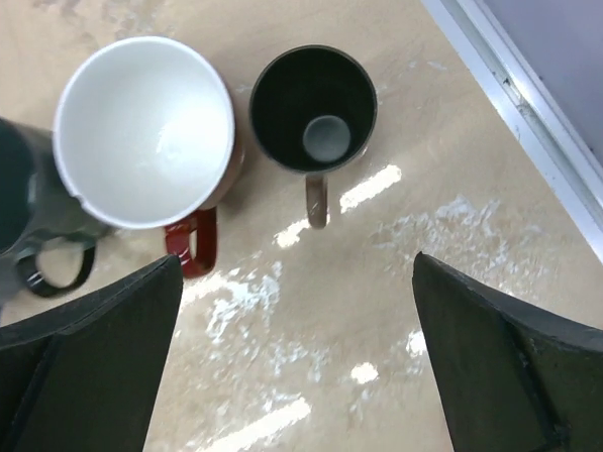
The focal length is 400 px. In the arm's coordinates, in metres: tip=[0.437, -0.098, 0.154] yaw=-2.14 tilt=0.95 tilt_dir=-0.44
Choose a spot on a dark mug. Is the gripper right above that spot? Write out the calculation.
Dark mug: pixel (21, 209)
Spot straight below the gripper: (332, 252)
Offset right in the image ≈ -0.217 m
Offset up in the image ≈ 0.031 m
Image right, in the arm's axes = (cos(yaw), sin(yaw)) = (cos(-2.14), sin(-2.14)) = (-0.539, -0.842)
Image up, in the arm's axes = (-sin(yaw), cos(yaw)) = (0.842, -0.539)
Move = offset right × image right + offset up × image up = -0.217 × (-0.539, -0.842) + 0.031 × (0.842, -0.539) = (0.143, 0.166) m
New position = tip + move = (0.437, -0.098) + (0.143, 0.166) = (0.580, 0.068) m
Distance to move = √(0.143² + 0.166²) = 0.219 m
Lined up (within 0.02 m)? 0.219 ≥ 0.02, so no
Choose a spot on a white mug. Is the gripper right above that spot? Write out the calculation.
White mug: pixel (148, 149)
Spot straight below the gripper: (332, 252)
Offset right in the image ≈ -0.124 m
Offset up in the image ≈ 0.073 m
Image right, in the arm's axes = (cos(yaw), sin(yaw)) = (cos(-2.14), sin(-2.14)) = (-0.539, -0.842)
Image up, in the arm's axes = (-sin(yaw), cos(yaw)) = (0.842, -0.539)
Move = offset right × image right + offset up × image up = -0.124 × (-0.539, -0.842) + 0.073 × (0.842, -0.539) = (0.128, 0.065) m
New position = tip + move = (0.437, -0.098) + (0.128, 0.065) = (0.565, -0.033) m
Distance to move = √(0.128² + 0.065²) = 0.144 m
Lined up (within 0.02 m)? 0.144 ≥ 0.02, so no
